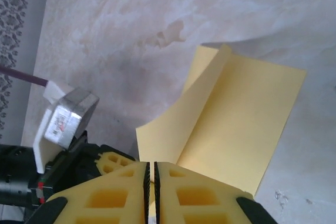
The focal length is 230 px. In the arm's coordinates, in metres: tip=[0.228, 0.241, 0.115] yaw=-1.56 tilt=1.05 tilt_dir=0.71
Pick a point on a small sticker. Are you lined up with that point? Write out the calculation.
Small sticker: pixel (56, 127)
Where the gripper would land if lowered vertically: (264, 162)
Error right in the image ~ -0.117 m
Error up in the image ~ 0.027 m
Image right, in the arm's axes = (cos(yaw), sin(yaw)) = (cos(-1.56), sin(-1.56)) = (0.011, -1.000)
Image up, in the arm's axes = (-sin(yaw), cos(yaw)) = (1.000, 0.011)
Move = error right * image right + error up * image up = -0.117 * (0.011, -1.000) + 0.027 * (1.000, 0.011) = (0.026, 0.117) m
Goal = tip + move = (0.228, 0.241) + (0.026, 0.117) = (0.254, 0.358) m
Distance to move = sqrt(0.026**2 + 0.117**2) = 0.120 m
Lined up (within 0.02 m)? 0.120 >= 0.02, so no
